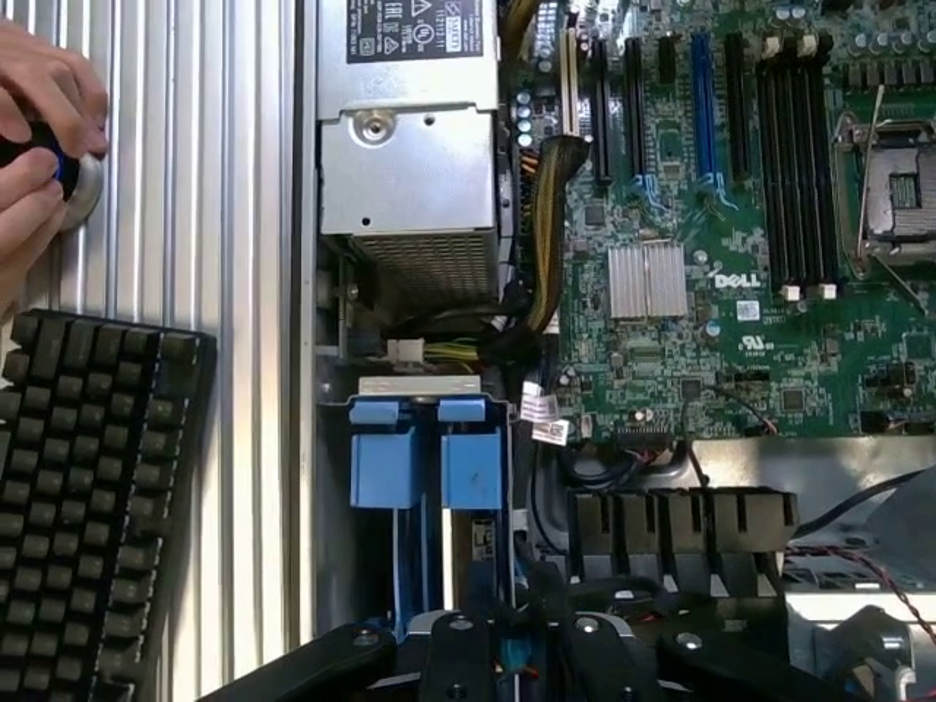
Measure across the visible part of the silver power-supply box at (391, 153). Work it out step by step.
Physical span ≈ 6.2 cm
Opposite edges: (321, 153), (493, 153)
Span in pixels = 493 − 321 = 172 px
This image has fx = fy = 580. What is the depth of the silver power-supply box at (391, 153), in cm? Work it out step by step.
Depth = focal length × physical span ÷ span in pixels = 580 × 6.2 ÷ 172 = 20.9 cm
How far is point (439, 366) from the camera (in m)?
0.28
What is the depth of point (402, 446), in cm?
20.5
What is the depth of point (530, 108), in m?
0.35
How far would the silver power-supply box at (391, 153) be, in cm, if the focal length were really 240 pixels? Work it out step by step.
Depth = focal length × physical span ÷ span in pixels = 240 × 6.2 ÷ 172 = 8.7 cm
